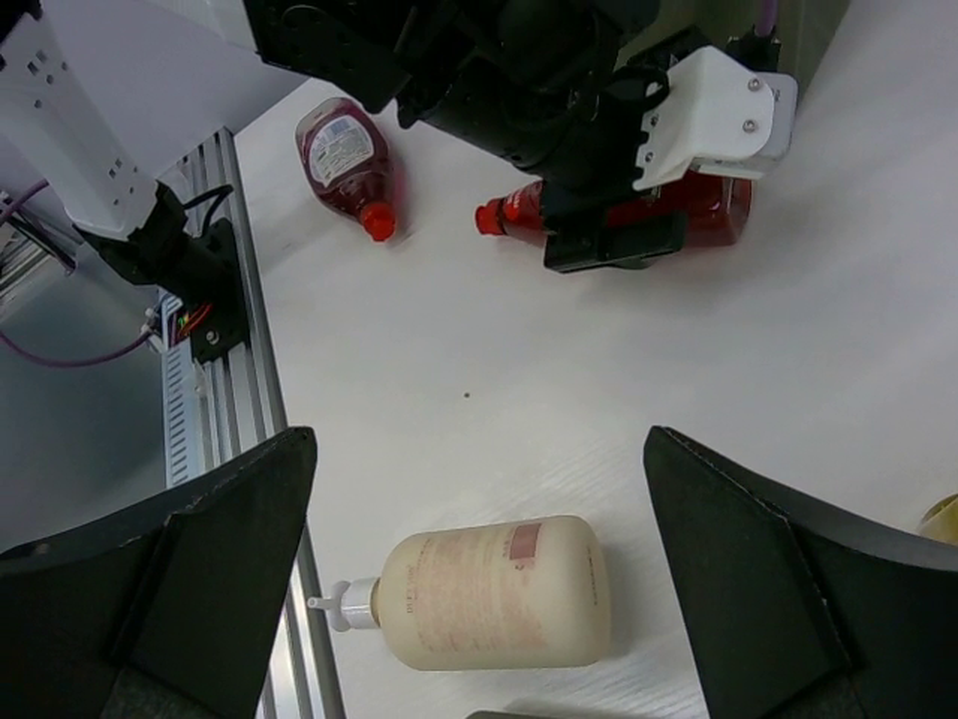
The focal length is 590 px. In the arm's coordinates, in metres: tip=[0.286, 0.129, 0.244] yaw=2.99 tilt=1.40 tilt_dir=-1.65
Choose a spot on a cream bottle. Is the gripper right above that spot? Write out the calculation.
Cream bottle: at (511, 595)
Spot straight below the gripper: (644, 582)
Gap right in the picture ≈ -0.054 m
Gap up in the picture ≈ -0.013 m
Picture right, in the arm's axes = (cos(yaw), sin(yaw)) = (cos(2.99), sin(2.99)) = (-0.989, 0.151)
Picture up, in the arm's axes = (-sin(yaw), cos(yaw)) = (-0.151, -0.989)
Move = gap right × picture right + gap up × picture up = -0.054 × (-0.989, 0.151) + (-0.013) × (-0.151, -0.989) = (0.055, 0.005) m
Goal = tip + move = (0.286, 0.129) + (0.055, 0.005) = (0.341, 0.134) m
Length of the move = √(0.055² + 0.005²) = 0.055 m
Lined up (within 0.02 m)? 0.055 ≥ 0.02, so no
